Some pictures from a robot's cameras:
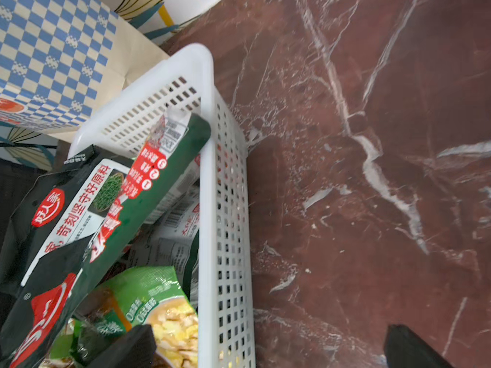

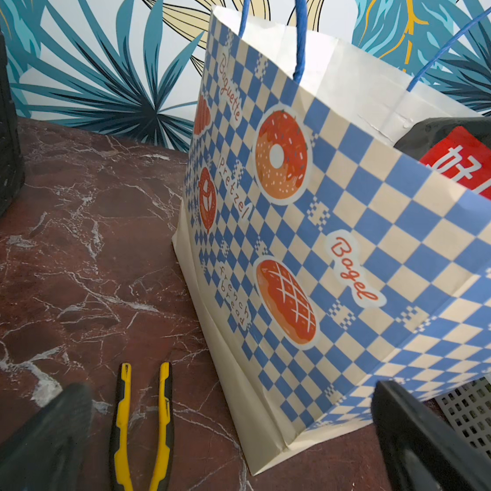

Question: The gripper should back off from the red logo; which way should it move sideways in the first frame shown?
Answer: Right.

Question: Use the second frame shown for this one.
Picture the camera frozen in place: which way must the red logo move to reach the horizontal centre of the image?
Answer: Left.

